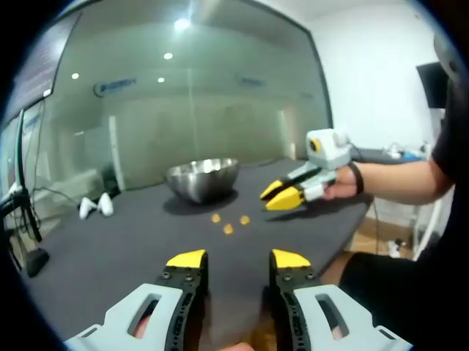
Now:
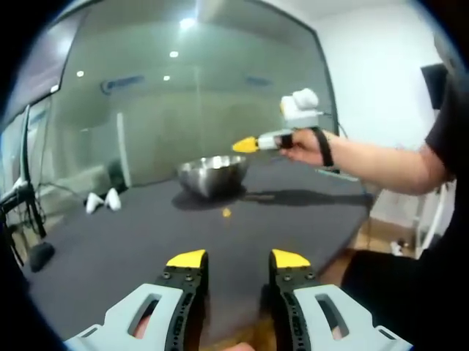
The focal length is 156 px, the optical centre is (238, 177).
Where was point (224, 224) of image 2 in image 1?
[219, 228]
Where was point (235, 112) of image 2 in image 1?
[228, 114]
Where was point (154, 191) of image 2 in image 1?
[148, 194]
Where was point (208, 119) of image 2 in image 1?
[201, 121]
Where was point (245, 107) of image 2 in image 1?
[238, 108]
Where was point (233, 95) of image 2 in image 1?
[226, 97]
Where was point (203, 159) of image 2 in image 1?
[193, 163]
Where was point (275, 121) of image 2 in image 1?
[269, 122]
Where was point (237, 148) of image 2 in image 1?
moved
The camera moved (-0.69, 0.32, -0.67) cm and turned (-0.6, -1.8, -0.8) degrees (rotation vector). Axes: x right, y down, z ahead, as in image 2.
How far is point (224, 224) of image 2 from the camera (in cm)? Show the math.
Same point in image 1: (219, 228)
Lens distortion: small
Without the rotation = (219, 228) rotated by (0.6, 1.8, 0.8) degrees = (223, 226)
Shift in y = 226 - 224 = 2 px, too small to triangulate
Depth ~ 26.1 cm
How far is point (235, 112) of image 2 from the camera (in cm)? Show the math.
Same point in image 1: (228, 114)
Lens distortion: small
Without the rotation = (228, 114) rotated by (0.6, 1.8, 0.8) degrees = (234, 112)
Shift in x = 234 - 235 = -1 px, too small to triangulate
Depth ~ 83.5 cm
